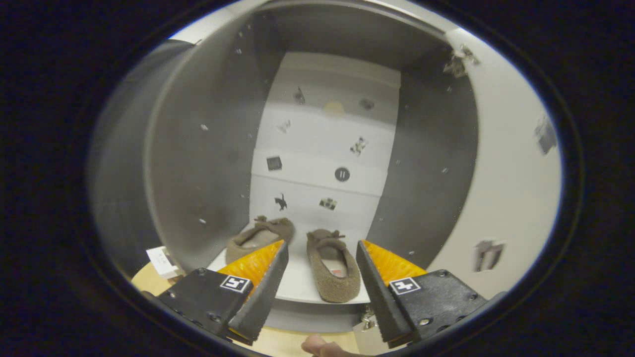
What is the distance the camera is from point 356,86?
1.157 ft

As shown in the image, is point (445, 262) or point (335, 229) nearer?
point (445, 262)

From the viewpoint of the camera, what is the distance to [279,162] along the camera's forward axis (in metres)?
0.40

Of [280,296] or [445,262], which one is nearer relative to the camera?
[445,262]

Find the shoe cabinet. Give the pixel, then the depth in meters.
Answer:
[198,163], 0.187 meters

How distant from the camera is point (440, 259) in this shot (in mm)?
144

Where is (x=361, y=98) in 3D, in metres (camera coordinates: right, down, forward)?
(0.105, -0.261, 0.362)

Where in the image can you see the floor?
(278, 342)

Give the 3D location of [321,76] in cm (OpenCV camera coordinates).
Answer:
(0.0, -33.4, 34.4)

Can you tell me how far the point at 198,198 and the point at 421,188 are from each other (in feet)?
1.20

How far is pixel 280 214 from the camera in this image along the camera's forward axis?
16.82 inches

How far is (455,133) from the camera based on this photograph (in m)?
0.16

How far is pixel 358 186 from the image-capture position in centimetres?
41.3

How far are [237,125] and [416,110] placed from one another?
0.38 meters

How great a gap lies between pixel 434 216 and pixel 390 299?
184mm

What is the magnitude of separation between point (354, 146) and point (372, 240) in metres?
0.28

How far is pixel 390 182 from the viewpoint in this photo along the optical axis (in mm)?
375

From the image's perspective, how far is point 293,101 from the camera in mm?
360

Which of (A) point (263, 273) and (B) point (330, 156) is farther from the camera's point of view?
(B) point (330, 156)
